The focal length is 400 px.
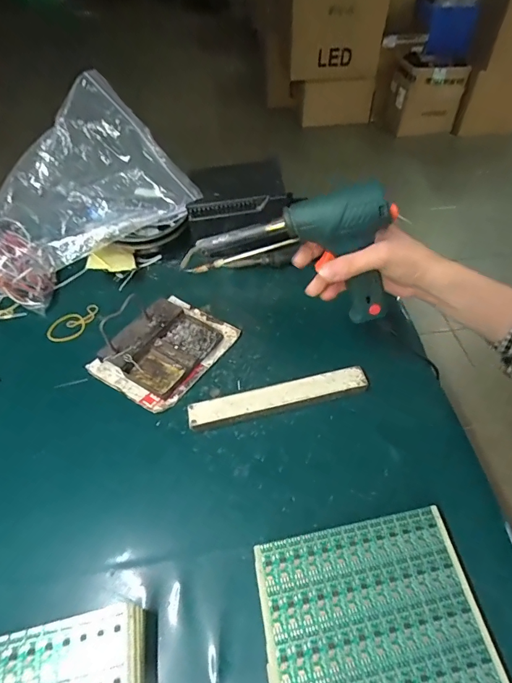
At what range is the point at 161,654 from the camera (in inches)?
12.04

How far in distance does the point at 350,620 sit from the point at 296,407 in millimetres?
209

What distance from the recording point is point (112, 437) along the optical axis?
447mm

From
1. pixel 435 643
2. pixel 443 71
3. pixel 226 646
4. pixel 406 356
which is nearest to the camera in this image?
pixel 435 643

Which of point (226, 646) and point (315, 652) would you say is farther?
point (226, 646)

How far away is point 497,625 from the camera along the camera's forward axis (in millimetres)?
300

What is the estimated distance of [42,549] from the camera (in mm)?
378

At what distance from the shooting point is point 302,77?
2419 millimetres

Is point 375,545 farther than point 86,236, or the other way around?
point 86,236

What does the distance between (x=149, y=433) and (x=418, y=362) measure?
0.319 meters

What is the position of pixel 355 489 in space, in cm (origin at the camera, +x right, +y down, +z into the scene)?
(10.0, 14.9, 38.7)

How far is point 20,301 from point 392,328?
0.469m

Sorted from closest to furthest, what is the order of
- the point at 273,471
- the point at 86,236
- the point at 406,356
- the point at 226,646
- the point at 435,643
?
the point at 435,643
the point at 226,646
the point at 273,471
the point at 406,356
the point at 86,236

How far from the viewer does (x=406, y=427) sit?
0.425 m

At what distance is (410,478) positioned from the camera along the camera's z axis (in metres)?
0.387

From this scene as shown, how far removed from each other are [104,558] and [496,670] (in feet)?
1.068

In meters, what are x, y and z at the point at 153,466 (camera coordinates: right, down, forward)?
(-0.103, 0.129, 0.418)

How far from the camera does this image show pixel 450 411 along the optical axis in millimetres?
435

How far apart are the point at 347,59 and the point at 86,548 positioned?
2.669 metres

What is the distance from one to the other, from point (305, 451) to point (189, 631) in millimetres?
186

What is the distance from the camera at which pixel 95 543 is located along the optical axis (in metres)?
0.372

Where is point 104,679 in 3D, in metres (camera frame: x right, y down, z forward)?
(-0.107, 0.242, 0.286)

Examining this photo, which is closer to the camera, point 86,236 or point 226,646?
point 226,646
